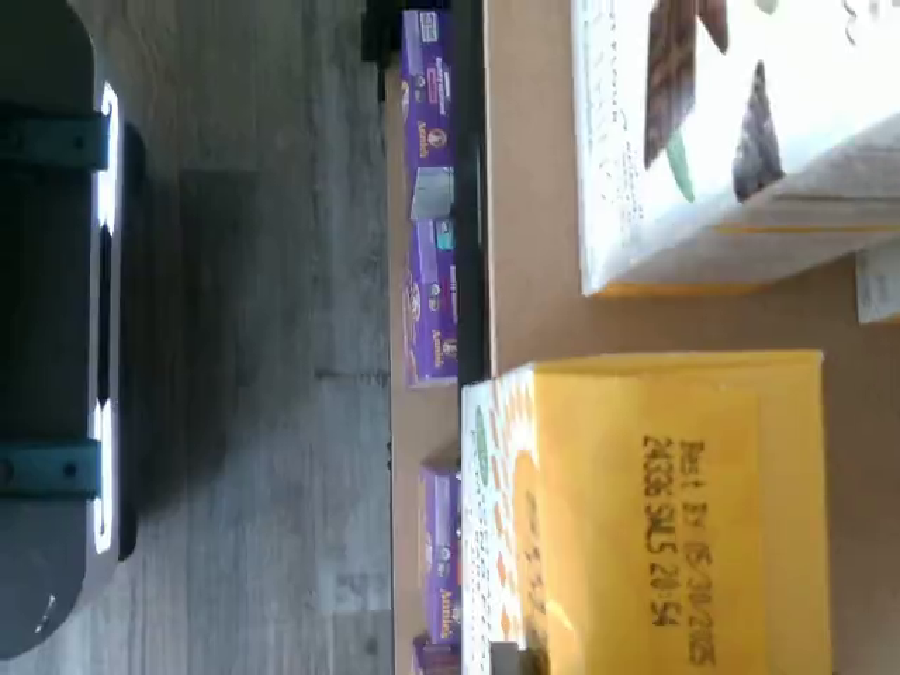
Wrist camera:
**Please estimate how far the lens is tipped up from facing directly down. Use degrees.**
10°.

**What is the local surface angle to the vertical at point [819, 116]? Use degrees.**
2°.

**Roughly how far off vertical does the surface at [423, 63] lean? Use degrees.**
72°.

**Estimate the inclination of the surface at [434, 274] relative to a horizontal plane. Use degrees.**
13°.

